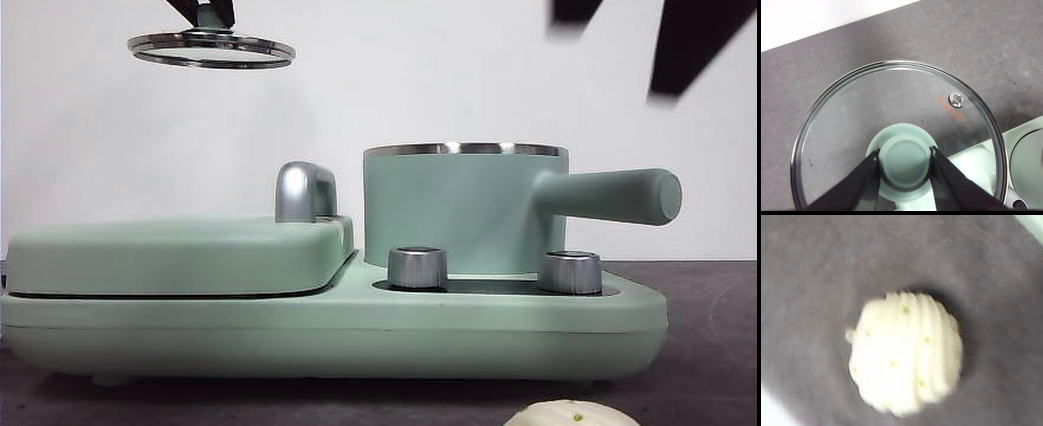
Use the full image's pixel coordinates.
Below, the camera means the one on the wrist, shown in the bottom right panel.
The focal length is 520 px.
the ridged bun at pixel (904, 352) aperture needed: 5.4 centimeters
